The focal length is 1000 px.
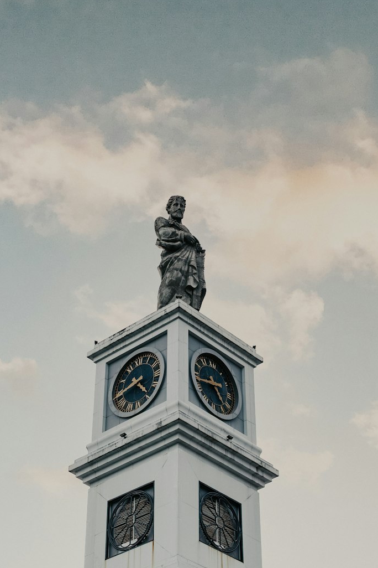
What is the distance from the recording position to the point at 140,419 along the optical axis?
4215 centimetres

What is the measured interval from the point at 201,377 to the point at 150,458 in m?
4.65

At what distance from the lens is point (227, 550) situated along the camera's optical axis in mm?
39800

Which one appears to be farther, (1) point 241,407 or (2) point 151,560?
(1) point 241,407

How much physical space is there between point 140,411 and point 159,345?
3174 mm

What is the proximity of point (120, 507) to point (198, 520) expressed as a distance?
359 centimetres

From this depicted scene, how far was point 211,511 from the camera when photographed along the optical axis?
40.1 m

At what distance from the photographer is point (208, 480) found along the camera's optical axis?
4053 centimetres

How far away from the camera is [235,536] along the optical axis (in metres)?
40.6

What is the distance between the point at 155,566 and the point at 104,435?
23.5 ft

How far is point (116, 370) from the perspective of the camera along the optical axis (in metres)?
45.5

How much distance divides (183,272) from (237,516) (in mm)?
11942

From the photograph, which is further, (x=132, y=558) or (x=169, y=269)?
(x=169, y=269)

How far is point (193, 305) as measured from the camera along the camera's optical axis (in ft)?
154

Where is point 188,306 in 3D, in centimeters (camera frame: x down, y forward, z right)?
(102, 4440, -4)

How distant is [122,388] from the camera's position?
44.5 metres

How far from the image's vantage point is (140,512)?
39.8 meters

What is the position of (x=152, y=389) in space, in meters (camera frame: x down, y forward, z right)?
(4.53, 42.98, -1.58)

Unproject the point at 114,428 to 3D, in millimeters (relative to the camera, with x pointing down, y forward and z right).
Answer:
(6191, 42954, -3196)

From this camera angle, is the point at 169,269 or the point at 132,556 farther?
the point at 169,269

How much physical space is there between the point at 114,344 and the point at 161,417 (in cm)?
599
